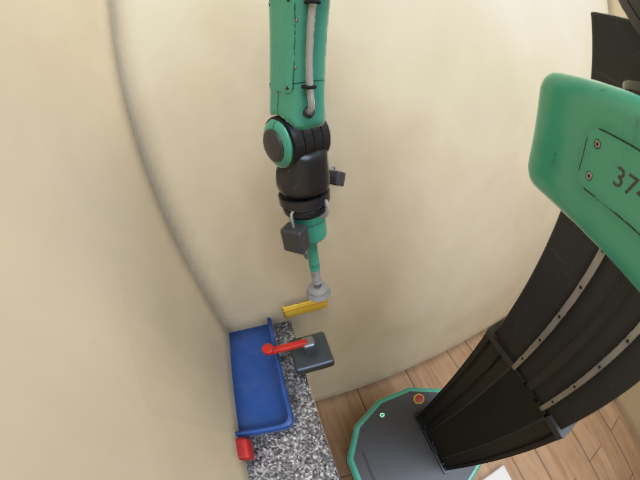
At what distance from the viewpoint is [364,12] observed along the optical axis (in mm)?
294

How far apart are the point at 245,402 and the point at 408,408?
0.701m

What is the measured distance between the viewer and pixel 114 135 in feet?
0.802

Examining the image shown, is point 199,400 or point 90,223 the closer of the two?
point 90,223

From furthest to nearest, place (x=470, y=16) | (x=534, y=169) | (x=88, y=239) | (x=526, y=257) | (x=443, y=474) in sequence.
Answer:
(x=526, y=257) → (x=443, y=474) → (x=470, y=16) → (x=88, y=239) → (x=534, y=169)

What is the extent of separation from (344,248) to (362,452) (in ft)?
2.576

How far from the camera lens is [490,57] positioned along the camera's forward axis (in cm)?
37.4

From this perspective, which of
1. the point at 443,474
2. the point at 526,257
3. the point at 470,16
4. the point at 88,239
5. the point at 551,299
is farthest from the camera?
the point at 526,257

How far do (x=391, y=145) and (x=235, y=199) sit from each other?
0.307m

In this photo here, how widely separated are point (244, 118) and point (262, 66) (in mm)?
88

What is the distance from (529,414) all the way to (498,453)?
0.202 metres

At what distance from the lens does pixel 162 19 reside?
0.725 ft

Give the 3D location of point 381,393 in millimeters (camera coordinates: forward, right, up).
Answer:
(1105, 312, -778)

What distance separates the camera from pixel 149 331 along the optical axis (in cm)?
25.8

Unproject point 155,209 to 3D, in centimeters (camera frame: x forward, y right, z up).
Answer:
(36.4, -27.6, 5.1)

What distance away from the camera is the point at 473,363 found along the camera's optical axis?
452mm

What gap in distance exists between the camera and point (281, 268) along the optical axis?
1.802 ft

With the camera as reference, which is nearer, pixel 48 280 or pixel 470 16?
pixel 48 280

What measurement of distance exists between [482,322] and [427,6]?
1.464 m

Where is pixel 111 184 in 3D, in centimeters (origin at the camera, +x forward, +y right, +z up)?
(23.6, -25.8, 6.9)

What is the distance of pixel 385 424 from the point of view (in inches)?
30.86

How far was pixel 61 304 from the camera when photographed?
12.5 centimetres

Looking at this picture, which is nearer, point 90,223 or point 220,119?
point 90,223
